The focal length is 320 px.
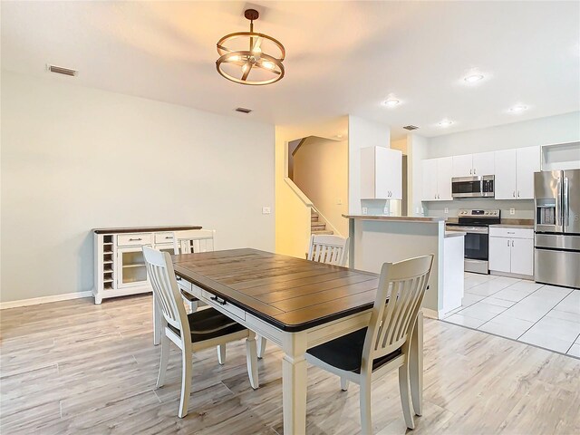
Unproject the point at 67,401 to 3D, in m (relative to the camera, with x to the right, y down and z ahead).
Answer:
(-1.34, 1.11, 1.94)

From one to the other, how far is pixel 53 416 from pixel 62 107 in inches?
140

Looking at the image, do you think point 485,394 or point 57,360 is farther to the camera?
point 57,360

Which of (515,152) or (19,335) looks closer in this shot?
(19,335)

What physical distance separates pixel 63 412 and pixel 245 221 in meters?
3.84

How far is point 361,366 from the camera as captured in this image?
1.44 meters

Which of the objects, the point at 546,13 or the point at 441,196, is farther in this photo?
the point at 441,196

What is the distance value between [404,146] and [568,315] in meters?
4.71

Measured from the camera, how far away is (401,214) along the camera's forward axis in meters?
7.30

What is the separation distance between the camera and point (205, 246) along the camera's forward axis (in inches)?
125

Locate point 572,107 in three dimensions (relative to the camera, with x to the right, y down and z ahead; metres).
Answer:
(4.21, -1.64, 4.80)

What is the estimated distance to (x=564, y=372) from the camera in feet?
7.46

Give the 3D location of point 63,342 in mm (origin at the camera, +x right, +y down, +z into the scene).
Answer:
(-1961, 1081, 2797)

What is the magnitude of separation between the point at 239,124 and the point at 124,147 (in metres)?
1.85

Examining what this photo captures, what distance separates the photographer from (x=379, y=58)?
3219 mm

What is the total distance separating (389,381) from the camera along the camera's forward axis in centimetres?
218

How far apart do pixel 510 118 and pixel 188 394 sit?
619cm

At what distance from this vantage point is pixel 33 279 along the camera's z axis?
3824mm

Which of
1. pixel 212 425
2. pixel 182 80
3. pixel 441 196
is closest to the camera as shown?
pixel 212 425

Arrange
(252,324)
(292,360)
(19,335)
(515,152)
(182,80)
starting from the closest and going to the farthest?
(292,360) < (252,324) < (19,335) < (182,80) < (515,152)

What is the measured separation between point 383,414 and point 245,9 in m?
2.89

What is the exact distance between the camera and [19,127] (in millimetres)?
3703

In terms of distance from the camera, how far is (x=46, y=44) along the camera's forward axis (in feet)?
9.82
